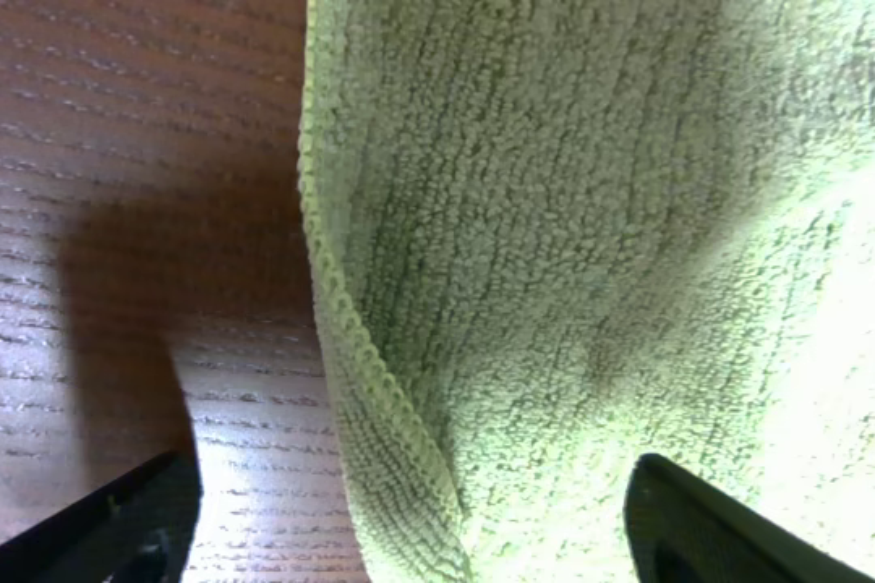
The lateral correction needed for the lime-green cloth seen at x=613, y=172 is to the right.
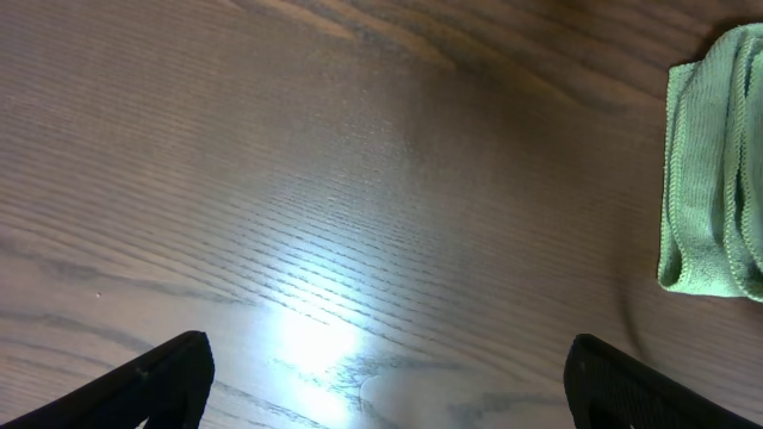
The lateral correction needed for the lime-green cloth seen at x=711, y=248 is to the right.
